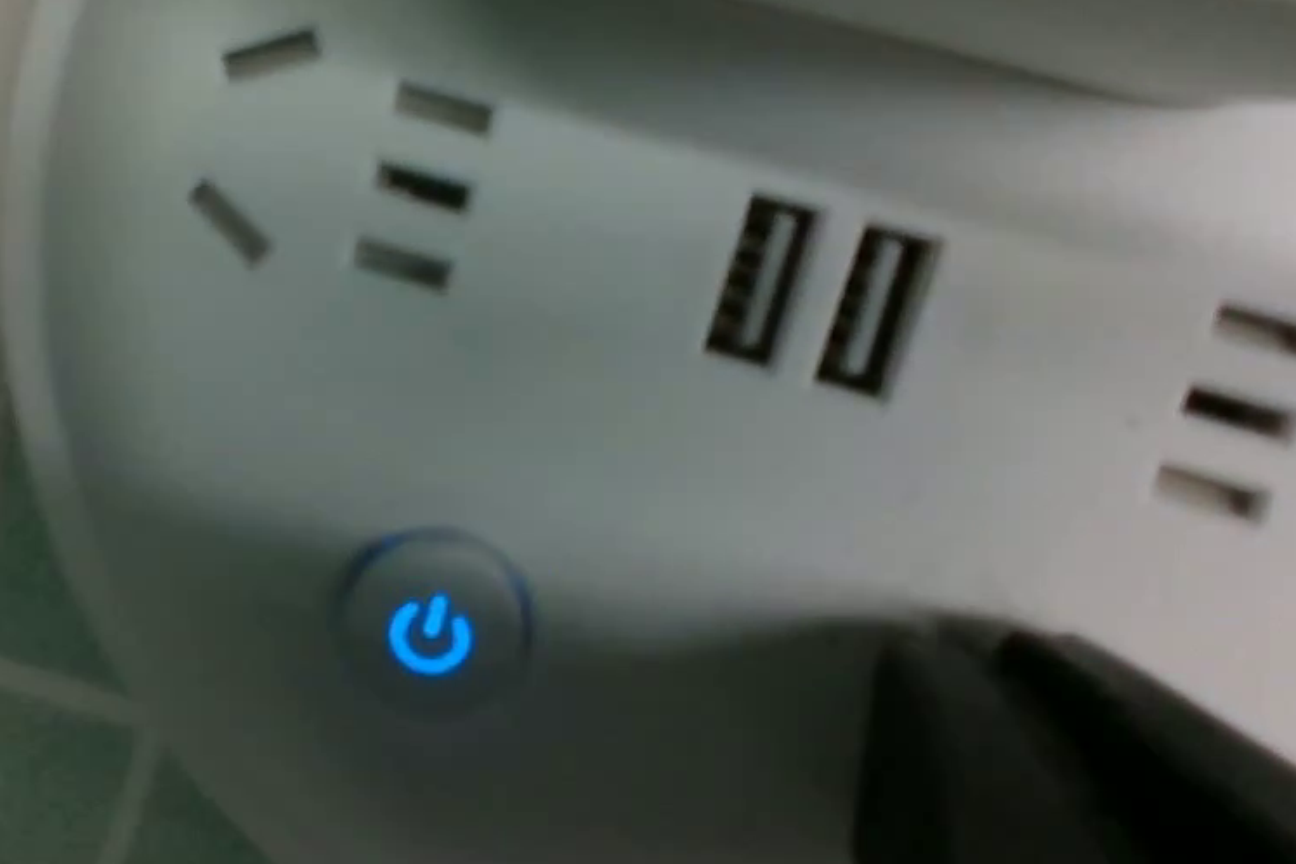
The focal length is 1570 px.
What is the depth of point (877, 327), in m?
0.12
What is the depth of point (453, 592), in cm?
12.6
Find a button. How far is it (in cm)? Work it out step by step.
Pixel: (431, 613)
Endpoints: (339, 622), (528, 622)
Size in pixels = 528 − 339 = 189 px
Physical size ≈ 1.5 cm
Distance from the camera = focal length × physical size / size in pixels = 1570 × 1.5 / 189 = 12.5 cm
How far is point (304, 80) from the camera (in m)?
0.12
